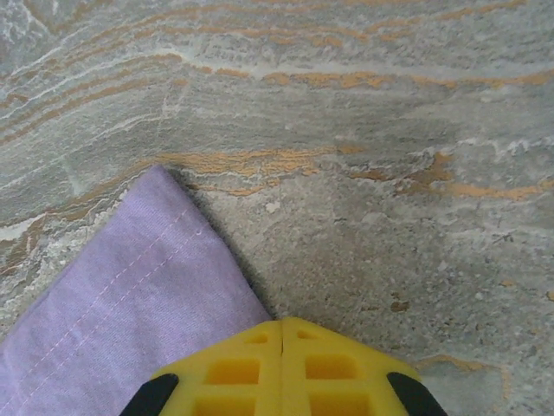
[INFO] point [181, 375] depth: 64 mm
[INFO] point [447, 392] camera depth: 84 mm
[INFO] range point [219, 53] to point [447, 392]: 106 mm
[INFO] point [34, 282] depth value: 121 mm
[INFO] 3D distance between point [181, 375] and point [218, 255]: 36 mm
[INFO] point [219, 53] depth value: 90 mm
